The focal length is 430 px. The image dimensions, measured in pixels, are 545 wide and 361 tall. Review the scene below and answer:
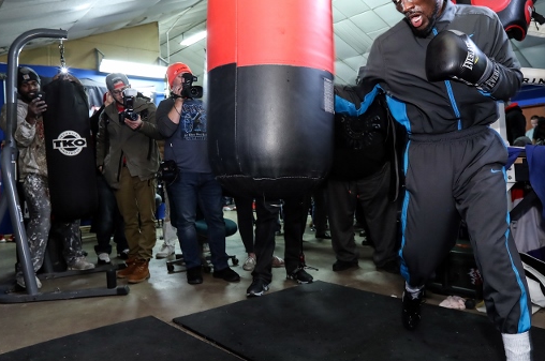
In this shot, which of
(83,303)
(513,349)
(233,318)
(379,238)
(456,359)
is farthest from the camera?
(379,238)

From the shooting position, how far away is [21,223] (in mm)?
3146

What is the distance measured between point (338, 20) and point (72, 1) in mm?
5934

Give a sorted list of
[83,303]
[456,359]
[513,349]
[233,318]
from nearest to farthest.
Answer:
[513,349] → [456,359] → [233,318] → [83,303]

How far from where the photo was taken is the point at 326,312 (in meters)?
2.51

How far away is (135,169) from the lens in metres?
3.60

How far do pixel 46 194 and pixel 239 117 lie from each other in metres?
2.65

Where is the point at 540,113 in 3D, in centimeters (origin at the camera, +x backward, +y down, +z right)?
(-924, -150, 592)

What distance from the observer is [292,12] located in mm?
1666

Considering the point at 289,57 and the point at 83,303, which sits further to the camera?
the point at 83,303

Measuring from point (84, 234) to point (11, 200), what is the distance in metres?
3.62

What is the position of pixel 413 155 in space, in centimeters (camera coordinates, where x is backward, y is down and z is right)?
(-184, -11, 61)

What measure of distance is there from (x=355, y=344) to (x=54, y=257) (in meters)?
3.03

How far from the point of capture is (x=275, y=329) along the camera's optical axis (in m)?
2.28

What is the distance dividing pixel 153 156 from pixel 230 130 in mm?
2245

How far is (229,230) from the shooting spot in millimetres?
4411

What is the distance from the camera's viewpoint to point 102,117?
391 cm

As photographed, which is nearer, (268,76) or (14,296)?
(268,76)

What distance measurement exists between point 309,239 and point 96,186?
2817 millimetres

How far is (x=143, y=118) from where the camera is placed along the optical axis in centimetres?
369

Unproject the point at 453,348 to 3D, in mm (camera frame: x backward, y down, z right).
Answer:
(-1912, 766, 822)

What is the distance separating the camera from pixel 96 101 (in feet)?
25.0
